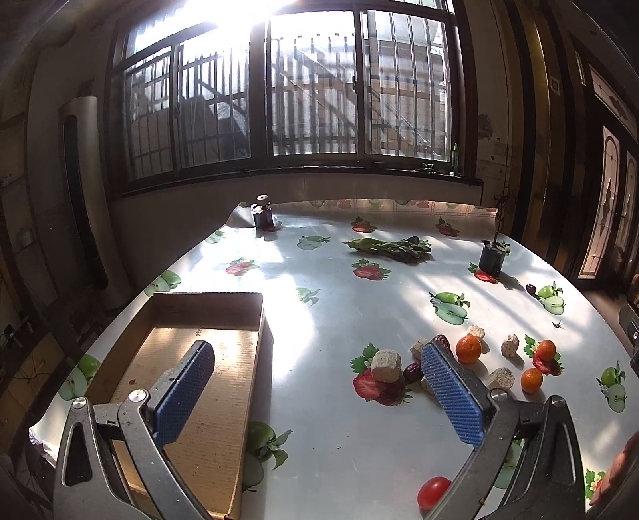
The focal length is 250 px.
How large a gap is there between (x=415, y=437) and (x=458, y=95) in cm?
167.9

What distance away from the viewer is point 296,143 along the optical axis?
137.4 cm

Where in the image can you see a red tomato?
[433,492]

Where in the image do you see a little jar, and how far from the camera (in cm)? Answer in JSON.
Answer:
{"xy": [262, 212], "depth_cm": 70.2}

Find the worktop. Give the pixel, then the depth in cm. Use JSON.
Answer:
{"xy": [360, 432], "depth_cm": 20.0}

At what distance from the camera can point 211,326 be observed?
0.337 metres

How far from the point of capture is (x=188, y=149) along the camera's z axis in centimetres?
146.1

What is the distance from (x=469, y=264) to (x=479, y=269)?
29 mm

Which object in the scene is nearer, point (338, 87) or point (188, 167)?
point (338, 87)

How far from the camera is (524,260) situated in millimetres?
467

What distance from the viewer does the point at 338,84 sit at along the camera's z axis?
45.73 inches

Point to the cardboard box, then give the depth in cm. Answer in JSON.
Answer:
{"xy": [224, 304], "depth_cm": 35.7}

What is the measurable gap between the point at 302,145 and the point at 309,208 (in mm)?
842

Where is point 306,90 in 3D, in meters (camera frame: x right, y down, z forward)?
(-0.075, -1.082, 1.200)

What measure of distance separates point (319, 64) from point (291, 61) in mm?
174

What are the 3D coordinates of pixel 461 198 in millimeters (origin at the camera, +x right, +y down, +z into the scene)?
(873, -432, 1268)

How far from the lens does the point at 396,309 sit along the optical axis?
0.370 m

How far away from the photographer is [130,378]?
0.232m

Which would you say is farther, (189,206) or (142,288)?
(142,288)

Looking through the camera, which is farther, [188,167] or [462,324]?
[188,167]

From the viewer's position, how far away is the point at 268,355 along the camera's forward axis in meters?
0.294
